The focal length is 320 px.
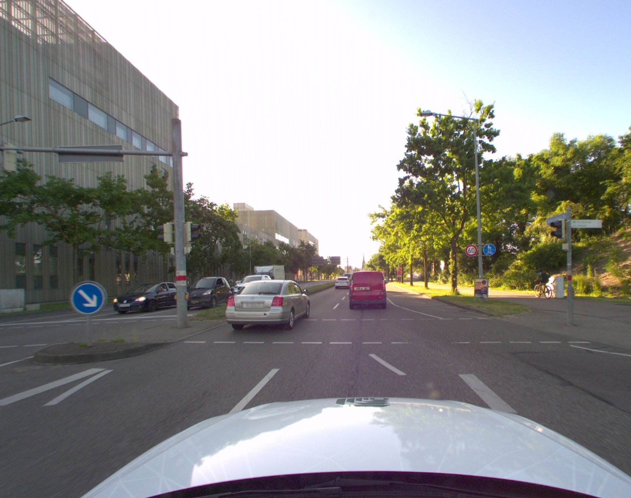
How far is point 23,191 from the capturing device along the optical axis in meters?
21.7

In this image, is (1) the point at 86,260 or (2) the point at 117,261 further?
(2) the point at 117,261

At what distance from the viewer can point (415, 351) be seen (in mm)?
6420

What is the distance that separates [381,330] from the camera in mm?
8927

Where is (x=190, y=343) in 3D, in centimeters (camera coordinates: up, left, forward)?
(-222, 287, 788)

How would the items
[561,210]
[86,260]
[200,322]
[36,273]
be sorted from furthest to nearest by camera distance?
[86,260], [36,273], [561,210], [200,322]

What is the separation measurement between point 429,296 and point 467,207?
6.53m

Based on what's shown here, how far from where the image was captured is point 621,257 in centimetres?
1576

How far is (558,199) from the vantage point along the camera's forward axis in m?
29.7

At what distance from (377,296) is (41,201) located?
893 inches

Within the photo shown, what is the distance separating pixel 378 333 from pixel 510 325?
14.2 feet

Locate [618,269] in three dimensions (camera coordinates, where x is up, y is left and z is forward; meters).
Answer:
(-1.05, -16.62, 15.57)

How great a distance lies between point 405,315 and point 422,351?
19.0ft

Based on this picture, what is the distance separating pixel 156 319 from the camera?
1283 cm

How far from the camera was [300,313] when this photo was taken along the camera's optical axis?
35.1 ft

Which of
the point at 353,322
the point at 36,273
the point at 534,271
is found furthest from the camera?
the point at 36,273

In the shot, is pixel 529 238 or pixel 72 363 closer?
pixel 72 363

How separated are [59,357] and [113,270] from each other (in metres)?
35.5

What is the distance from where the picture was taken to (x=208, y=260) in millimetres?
40667

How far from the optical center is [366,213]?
31.5 m

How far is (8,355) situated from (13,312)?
17.0 metres

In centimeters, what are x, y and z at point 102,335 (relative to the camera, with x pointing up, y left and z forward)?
(-242, 586, 976)

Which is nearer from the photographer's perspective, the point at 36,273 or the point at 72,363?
the point at 72,363
